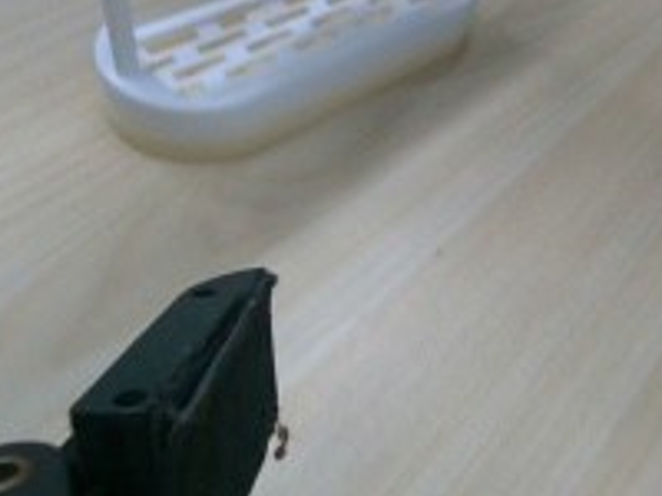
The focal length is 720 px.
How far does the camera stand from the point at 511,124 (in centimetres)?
28.9

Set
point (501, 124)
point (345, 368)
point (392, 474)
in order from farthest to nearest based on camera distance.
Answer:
point (501, 124)
point (345, 368)
point (392, 474)

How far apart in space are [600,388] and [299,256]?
105mm

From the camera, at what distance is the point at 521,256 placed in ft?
0.806

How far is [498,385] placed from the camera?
0.699ft

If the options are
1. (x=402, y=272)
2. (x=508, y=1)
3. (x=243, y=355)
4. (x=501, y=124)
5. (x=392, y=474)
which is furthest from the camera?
(x=508, y=1)

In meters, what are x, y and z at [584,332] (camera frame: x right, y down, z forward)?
(0.083, 0.028, 0.227)

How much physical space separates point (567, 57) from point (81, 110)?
0.679 ft

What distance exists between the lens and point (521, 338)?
0.224 meters

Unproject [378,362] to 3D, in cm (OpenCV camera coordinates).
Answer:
(1.5, 3.4, 21.6)

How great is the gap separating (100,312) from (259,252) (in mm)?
50

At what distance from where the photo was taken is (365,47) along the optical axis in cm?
27.4

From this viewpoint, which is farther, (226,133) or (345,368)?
(226,133)

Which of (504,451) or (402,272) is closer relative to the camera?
(504,451)

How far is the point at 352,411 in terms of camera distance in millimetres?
206

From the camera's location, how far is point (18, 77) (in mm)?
286

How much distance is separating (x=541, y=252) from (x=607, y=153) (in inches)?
2.64

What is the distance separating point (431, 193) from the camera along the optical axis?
0.262m

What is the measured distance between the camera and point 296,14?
30.4cm

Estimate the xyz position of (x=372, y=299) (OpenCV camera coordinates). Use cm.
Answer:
(1.4, 1.6, 23.1)

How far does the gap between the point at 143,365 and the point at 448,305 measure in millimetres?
167

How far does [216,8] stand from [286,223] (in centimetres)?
10.7

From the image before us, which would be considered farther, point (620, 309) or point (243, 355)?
point (620, 309)
